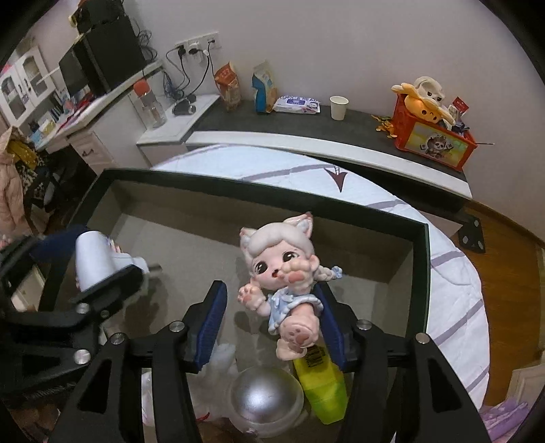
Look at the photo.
* **the point at (184, 297) observed depth:** 150 mm
* **the point at (258, 131) depth value:** 732 mm
* **Euclidean distance the point at (184, 297) to the point at (349, 273):** 127 mm
* **distance between the point at (284, 369) and the point at (166, 115):** 1140 mm
* **the point at (166, 115) distance from lens:** 854 mm
* **extra depth of the point at (358, 83) over the point at (321, 224):** 521 mm
* **foreground pick, the point at (284, 369) vs the point at (349, 273):** the point at (284, 369)
